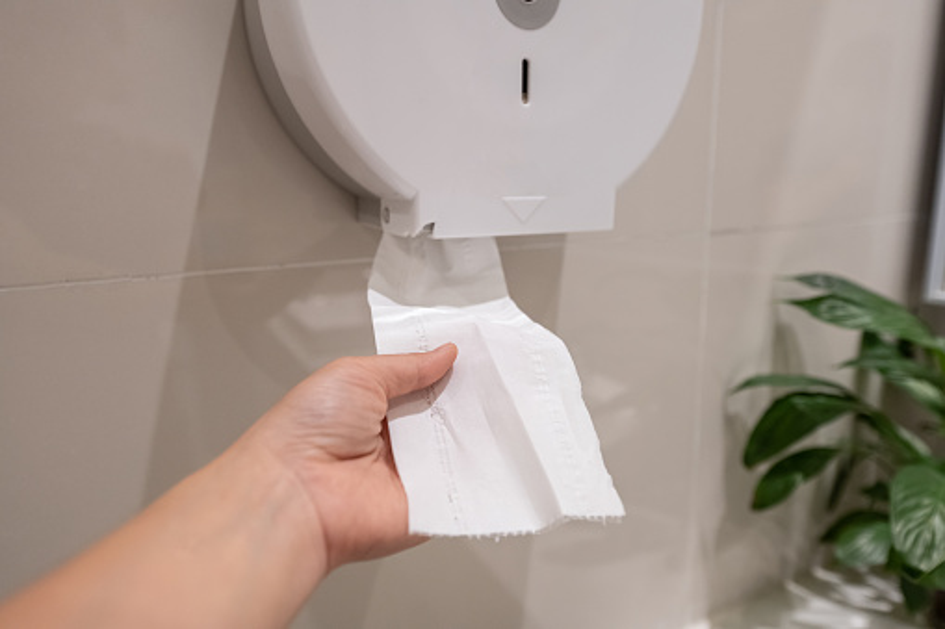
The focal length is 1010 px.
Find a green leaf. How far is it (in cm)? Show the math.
Location: (869, 318)
Endpoints: (789, 301), (940, 342)
Apparent size = √((940 − 789)² + (342 − 301)²) = 156 px
Physical size ≈ 11.0 cm
Depth = focal length × physical size ÷ apparent size = 1010 × 11.0 ÷ 156 = 71.2 cm
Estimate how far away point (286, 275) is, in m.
0.548
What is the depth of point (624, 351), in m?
0.685
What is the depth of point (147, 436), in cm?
52.7
